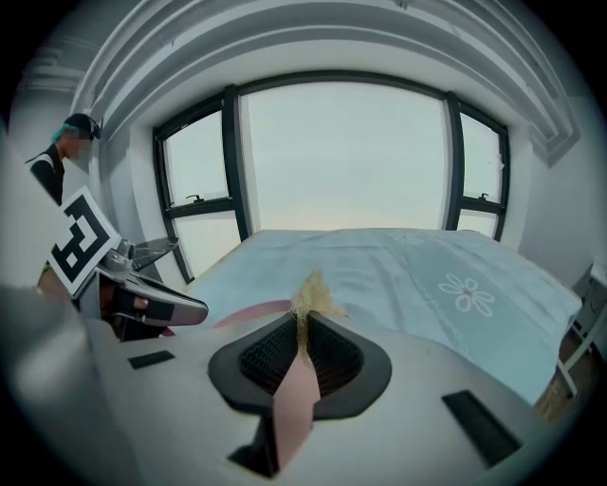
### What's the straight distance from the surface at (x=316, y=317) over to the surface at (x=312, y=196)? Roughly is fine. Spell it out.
ninety-six centimetres

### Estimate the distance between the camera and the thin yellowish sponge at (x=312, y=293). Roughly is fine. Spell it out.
twelve centimetres

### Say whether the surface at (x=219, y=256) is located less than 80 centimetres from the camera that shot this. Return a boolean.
false

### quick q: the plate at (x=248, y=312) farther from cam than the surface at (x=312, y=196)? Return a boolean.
false

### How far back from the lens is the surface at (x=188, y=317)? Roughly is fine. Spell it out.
twelve centimetres

